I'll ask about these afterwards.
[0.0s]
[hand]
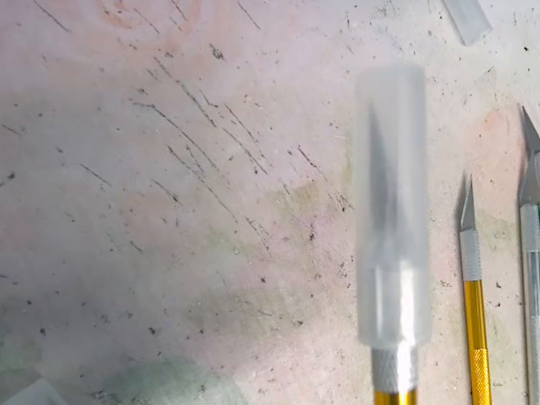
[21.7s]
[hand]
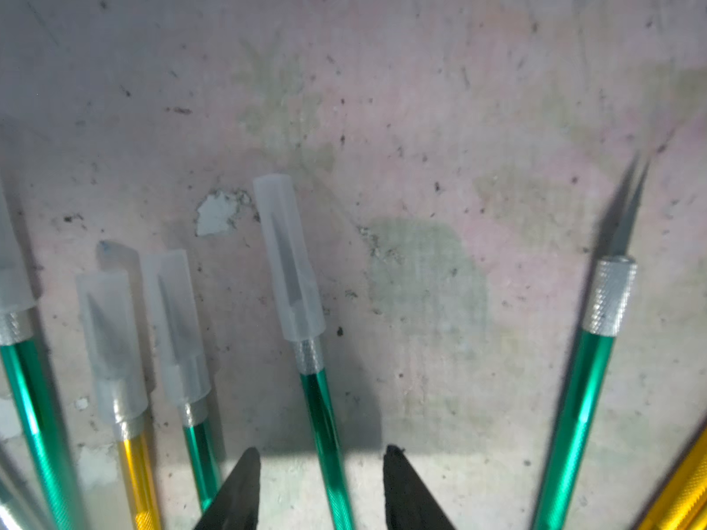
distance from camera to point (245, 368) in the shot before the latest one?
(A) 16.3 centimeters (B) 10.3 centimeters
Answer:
A
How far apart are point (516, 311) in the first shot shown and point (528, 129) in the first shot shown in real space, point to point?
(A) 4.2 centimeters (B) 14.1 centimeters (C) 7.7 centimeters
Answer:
C
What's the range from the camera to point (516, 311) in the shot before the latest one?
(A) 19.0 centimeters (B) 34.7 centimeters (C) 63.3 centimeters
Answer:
A
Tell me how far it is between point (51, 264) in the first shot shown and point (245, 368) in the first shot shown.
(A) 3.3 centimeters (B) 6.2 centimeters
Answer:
B
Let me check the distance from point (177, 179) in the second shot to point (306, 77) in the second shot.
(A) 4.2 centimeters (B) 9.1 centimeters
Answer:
A
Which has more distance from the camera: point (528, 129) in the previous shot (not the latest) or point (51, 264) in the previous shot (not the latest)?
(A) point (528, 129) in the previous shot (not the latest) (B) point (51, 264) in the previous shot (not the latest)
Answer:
A
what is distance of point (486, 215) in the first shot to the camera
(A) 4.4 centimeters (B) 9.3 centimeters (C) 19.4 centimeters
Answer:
C
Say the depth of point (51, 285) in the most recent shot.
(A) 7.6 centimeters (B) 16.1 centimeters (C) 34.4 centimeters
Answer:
A
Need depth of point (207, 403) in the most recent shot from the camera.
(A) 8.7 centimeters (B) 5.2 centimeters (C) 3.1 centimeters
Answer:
A
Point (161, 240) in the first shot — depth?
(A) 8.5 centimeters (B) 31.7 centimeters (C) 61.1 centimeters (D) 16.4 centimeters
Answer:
D
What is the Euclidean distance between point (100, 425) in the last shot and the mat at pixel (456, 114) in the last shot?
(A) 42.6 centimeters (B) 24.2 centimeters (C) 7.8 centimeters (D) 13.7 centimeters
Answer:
D
